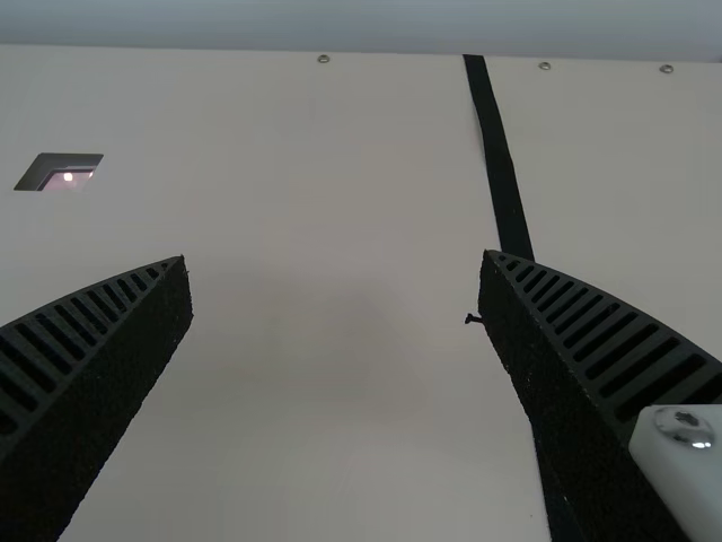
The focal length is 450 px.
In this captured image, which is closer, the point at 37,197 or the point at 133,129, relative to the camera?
the point at 37,197

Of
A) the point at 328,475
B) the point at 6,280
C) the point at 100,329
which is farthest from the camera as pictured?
the point at 6,280

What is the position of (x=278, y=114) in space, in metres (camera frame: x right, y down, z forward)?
(-0.086, -0.159, 0.452)

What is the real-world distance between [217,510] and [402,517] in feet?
0.33

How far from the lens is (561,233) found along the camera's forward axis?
0.36m

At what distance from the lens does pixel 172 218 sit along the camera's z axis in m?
0.37

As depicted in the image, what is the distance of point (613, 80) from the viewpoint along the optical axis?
490 millimetres

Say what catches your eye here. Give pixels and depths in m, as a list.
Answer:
- black strip (501, 169): 0.400 m

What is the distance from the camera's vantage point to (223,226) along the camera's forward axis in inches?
14.21

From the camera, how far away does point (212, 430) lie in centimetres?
26.4

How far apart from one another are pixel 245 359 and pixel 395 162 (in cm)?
22.4

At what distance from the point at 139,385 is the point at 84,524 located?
20.7 centimetres

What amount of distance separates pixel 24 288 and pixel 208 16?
396 millimetres

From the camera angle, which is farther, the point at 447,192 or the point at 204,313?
the point at 447,192

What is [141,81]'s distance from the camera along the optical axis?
488mm

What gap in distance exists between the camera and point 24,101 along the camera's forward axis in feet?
1.53

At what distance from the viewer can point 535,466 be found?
0.827 ft

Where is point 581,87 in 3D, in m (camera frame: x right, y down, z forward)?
(0.241, -0.201, 0.482)
